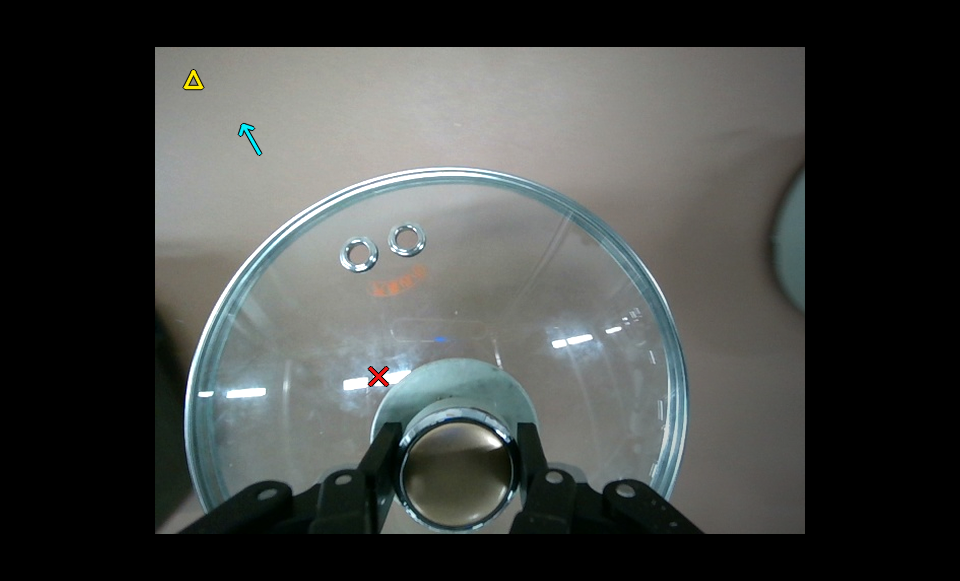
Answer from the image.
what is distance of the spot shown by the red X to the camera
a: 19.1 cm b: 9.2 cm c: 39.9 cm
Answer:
a
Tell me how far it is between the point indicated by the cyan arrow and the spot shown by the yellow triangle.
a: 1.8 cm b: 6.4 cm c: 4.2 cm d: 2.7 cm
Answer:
b
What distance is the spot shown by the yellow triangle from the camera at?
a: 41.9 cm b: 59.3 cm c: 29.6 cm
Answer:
a
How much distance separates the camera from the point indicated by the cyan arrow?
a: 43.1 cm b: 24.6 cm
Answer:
a
